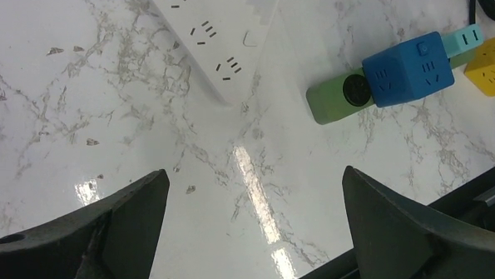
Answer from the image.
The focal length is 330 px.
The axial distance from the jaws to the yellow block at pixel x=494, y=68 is 260 millimetres.
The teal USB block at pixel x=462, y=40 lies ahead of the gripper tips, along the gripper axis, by 236 millimetres.
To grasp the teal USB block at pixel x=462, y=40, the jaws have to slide right.
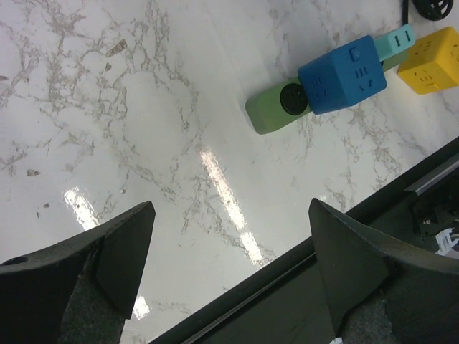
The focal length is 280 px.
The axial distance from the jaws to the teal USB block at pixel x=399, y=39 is 241 millimetres.
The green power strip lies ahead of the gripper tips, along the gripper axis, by 173 millimetres.
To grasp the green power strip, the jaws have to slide right.
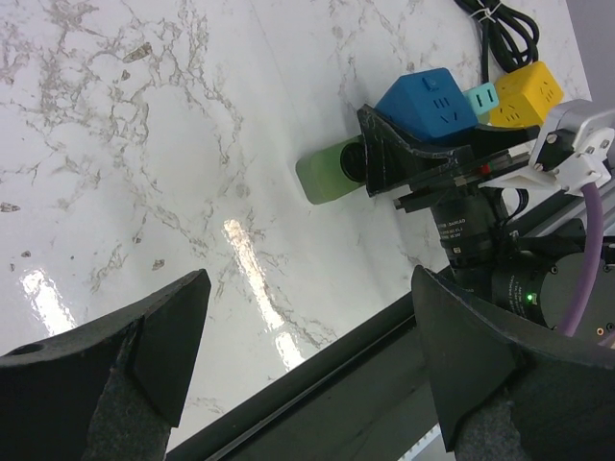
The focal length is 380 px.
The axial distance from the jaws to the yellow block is 313 millimetres.
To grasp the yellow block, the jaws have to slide right.
